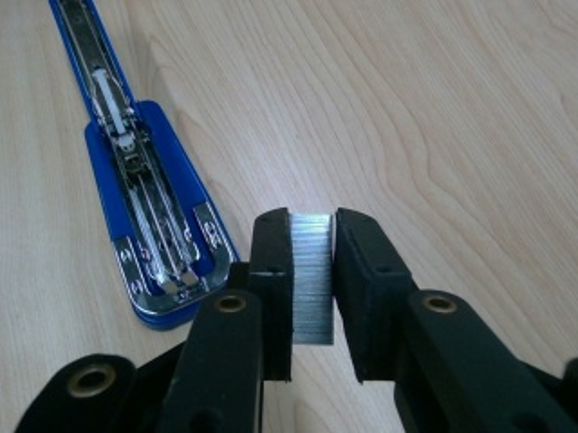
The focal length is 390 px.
**Question:** Of the two, the surface at (531,285) and the surface at (369,258), which is closest to the camera?
**Answer:** surface at (369,258)

**Question:** Of the two, the surface at (62,67) and the surface at (387,204), which is closest to the camera?
**Answer:** surface at (387,204)

**Question:** Of the two, the surface at (468,132) and the surface at (118,271), which is closest to the camera?
**Answer:** surface at (118,271)

